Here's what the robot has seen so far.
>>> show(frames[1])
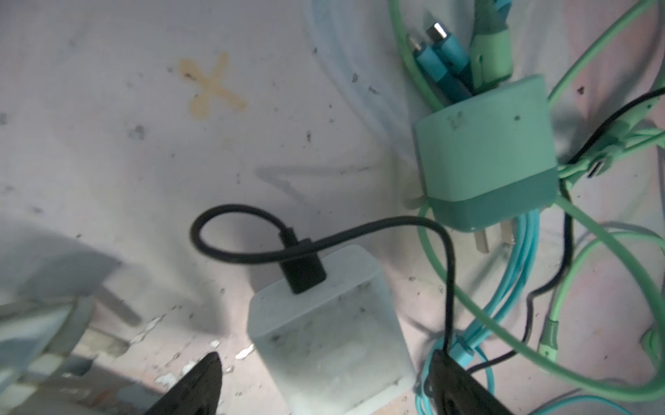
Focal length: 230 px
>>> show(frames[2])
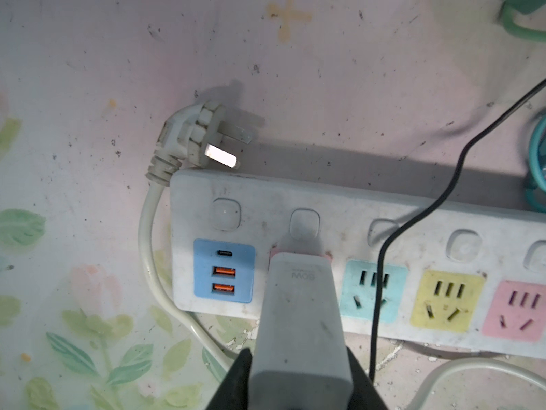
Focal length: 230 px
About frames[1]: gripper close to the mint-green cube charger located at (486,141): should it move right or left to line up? Right.
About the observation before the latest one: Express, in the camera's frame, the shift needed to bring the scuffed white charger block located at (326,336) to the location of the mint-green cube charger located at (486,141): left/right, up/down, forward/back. Right 5.7 cm / up 6.6 cm / back 0.1 cm.
